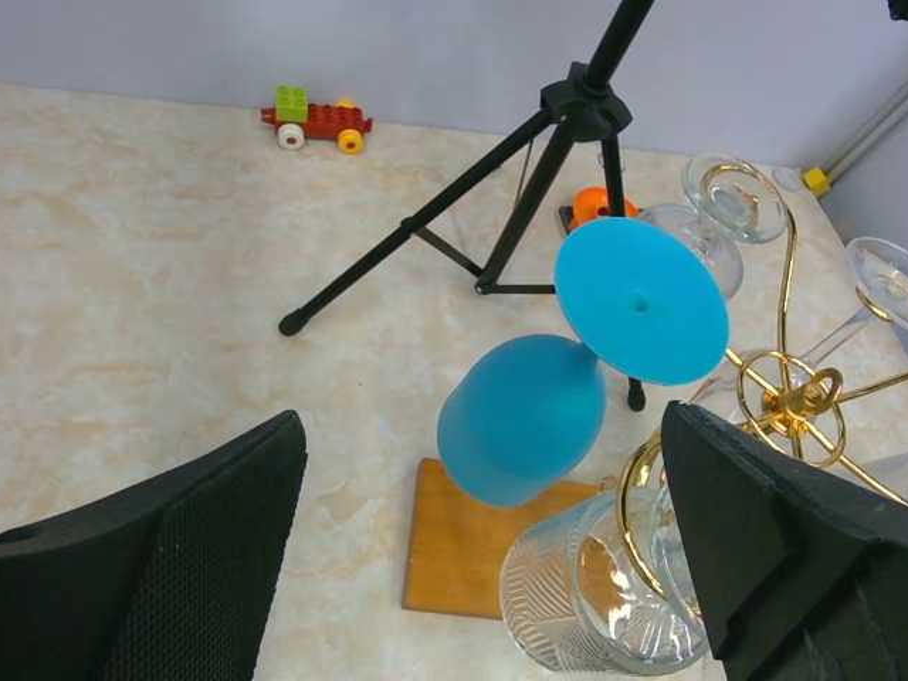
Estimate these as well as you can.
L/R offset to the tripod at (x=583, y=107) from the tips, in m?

0.064 m right

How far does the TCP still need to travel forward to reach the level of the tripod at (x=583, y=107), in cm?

31.6 cm

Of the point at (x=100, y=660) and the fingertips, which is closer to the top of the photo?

the fingertips

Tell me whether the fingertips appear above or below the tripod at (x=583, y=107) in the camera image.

below

